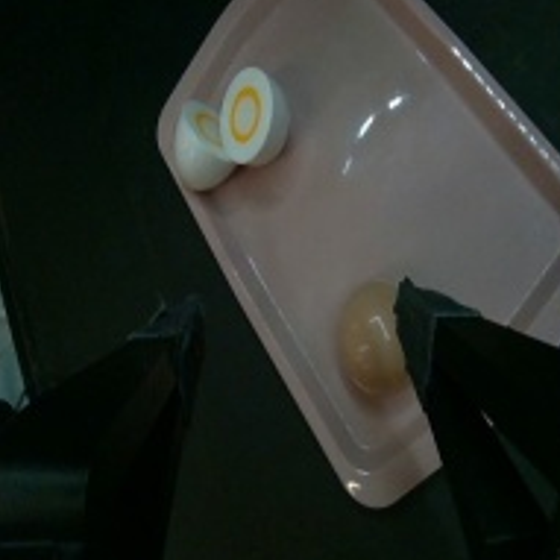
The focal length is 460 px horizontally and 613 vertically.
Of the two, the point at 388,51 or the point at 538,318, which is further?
the point at 388,51

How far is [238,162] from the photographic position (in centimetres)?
25.7

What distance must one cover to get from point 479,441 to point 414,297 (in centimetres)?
3.3

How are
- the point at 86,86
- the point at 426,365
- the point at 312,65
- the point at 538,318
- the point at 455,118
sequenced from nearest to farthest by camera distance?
the point at 426,365 → the point at 538,318 → the point at 455,118 → the point at 312,65 → the point at 86,86

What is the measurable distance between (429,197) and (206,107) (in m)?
0.134

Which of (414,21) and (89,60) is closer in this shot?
(414,21)

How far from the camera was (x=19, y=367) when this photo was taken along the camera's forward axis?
355 mm

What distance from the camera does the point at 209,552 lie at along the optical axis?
260 millimetres

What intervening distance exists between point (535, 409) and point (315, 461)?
175 mm

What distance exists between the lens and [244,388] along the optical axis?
26.5cm

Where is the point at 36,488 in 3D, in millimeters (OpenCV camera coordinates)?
(-37, 24, 71)

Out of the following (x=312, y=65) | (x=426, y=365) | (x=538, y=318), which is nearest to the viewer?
(x=426, y=365)

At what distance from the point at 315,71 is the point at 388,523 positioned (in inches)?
7.46

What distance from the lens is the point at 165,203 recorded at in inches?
11.92

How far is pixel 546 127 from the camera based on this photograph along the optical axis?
221 mm

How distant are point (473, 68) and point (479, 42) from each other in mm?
25

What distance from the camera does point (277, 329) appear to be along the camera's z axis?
254 mm

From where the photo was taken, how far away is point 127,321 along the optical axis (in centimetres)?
30.3

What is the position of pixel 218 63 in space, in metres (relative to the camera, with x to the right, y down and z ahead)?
(-0.040, -0.105, 0.293)

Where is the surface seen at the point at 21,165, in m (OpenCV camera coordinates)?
(-0.207, -0.069, 0.363)

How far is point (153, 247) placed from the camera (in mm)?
302

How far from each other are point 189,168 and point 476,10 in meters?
0.170

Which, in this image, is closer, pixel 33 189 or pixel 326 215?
pixel 326 215
